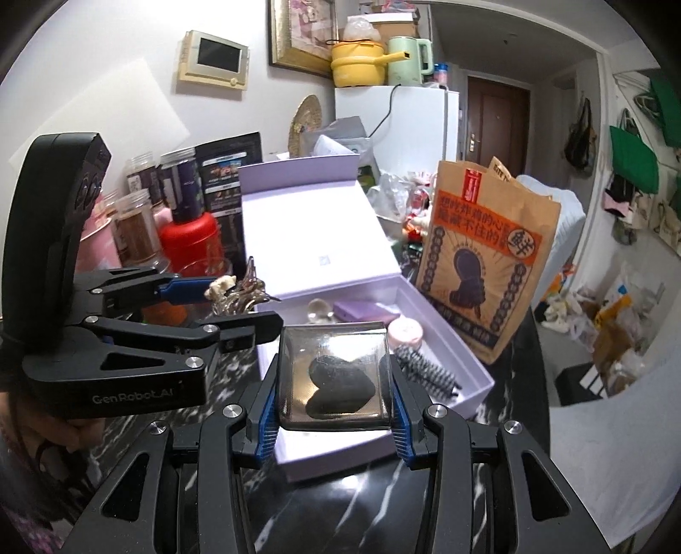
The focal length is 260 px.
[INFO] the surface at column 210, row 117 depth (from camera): 513 mm.
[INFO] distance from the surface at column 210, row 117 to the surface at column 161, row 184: 271 mm.
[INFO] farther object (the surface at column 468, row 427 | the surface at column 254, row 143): The surface at column 254, row 143.
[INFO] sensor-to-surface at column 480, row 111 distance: 2520 mm.
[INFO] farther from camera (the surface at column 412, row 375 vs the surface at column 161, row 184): The surface at column 161, row 184.
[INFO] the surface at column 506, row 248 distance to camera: 241 mm.
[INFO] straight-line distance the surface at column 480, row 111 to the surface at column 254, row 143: 3695 mm.
